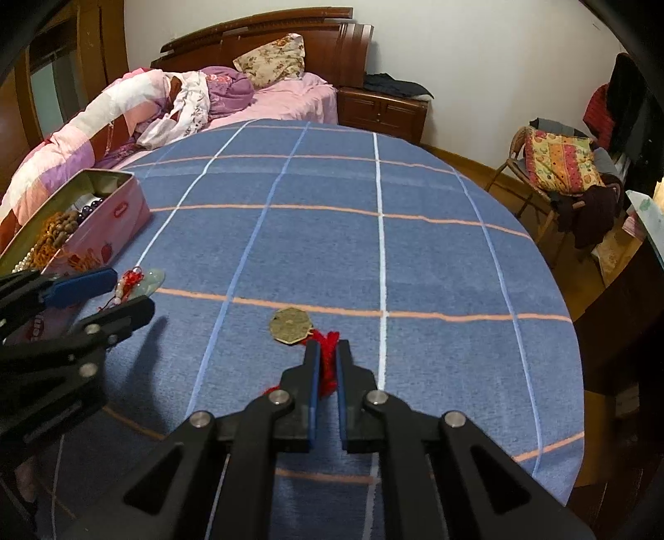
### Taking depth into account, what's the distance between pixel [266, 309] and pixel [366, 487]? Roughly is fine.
11 cm

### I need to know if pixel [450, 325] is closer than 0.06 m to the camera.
No

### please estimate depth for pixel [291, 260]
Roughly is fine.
17 cm

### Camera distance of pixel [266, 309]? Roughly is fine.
14 cm

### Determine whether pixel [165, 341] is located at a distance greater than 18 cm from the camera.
No

